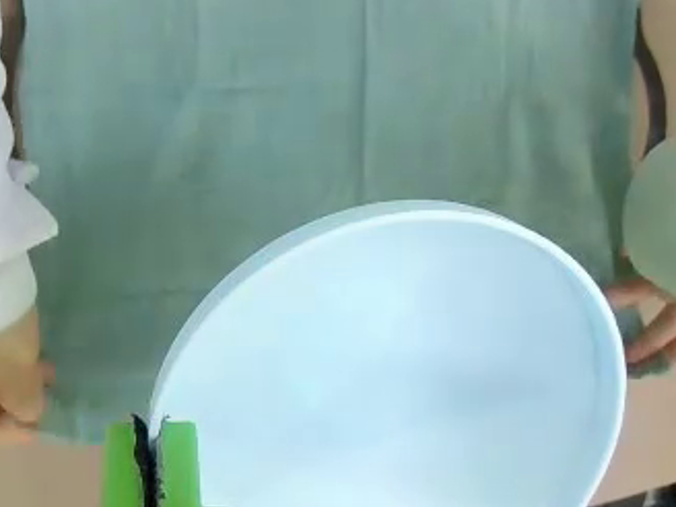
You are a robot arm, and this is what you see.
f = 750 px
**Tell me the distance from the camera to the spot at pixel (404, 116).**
17.8 inches

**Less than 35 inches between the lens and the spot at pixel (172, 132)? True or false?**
true

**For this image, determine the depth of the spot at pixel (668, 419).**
22.7 inches

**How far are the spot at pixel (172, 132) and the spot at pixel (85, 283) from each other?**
3.9 inches

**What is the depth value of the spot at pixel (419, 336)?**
7.3 inches

